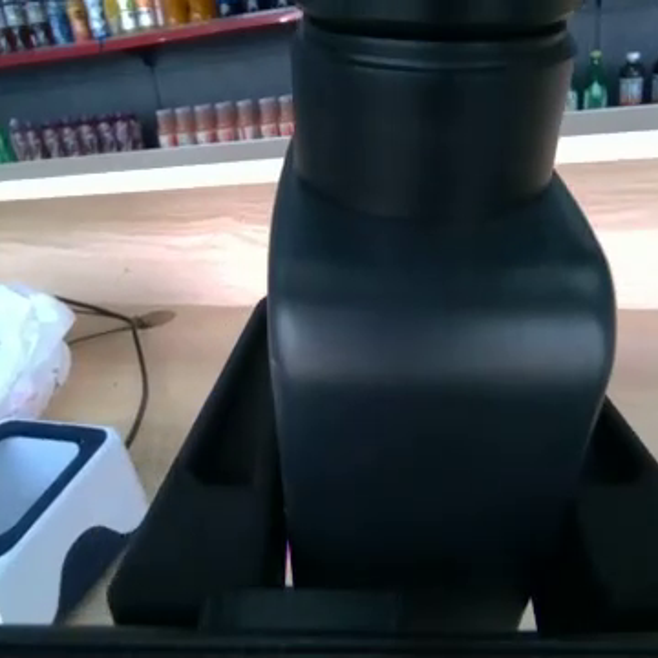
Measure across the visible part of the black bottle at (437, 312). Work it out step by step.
Actual size ≈ 3.6 cm
Opposite edges: (269, 312), (613, 312)
Size in the image = 613 − 269 = 344 px
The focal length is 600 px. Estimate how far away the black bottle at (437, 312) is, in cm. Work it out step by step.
Depth = focal length × actual size / size in the image = 600 × 3.6 / 344 = 6.3 cm
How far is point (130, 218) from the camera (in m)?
0.673
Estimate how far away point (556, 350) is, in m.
0.061
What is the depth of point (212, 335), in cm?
61.3
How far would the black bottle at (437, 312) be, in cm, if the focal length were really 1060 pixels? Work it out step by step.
Depth = focal length × actual size / size in the image = 1060 × 3.6 / 344 = 11.1 cm
